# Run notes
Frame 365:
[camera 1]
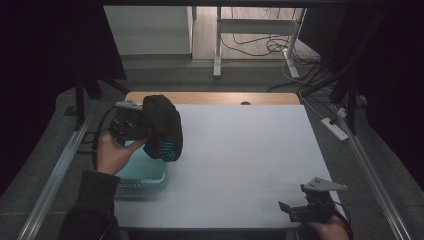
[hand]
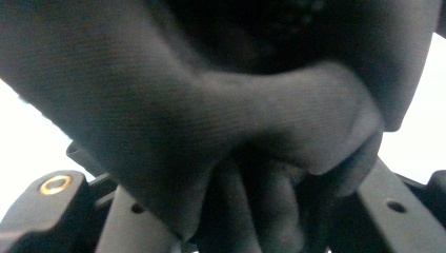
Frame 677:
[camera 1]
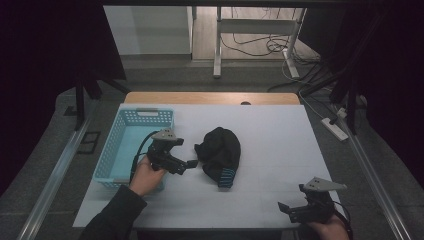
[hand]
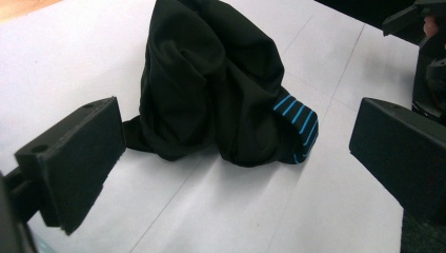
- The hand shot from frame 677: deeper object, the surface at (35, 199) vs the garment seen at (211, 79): garment seen at (211, 79)
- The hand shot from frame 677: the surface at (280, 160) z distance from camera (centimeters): 23.9
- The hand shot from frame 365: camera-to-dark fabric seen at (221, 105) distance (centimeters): 4.5
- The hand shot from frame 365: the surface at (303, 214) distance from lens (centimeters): 6.7
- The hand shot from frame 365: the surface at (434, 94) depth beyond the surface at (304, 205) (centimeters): 31.9
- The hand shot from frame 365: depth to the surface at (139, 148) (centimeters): 4.5
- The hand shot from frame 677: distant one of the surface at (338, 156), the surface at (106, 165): surface at (338, 156)
